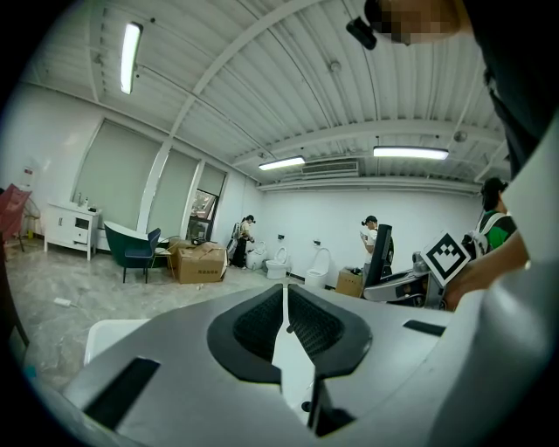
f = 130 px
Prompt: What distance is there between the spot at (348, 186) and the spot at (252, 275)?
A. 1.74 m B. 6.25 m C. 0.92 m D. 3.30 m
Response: D. 3.30 m

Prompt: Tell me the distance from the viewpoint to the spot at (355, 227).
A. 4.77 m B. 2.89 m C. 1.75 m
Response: B. 2.89 m

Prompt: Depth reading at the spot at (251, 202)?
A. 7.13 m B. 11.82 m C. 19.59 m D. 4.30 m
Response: D. 4.30 m

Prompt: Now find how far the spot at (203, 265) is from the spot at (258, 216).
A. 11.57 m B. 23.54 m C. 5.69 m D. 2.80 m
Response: D. 2.80 m

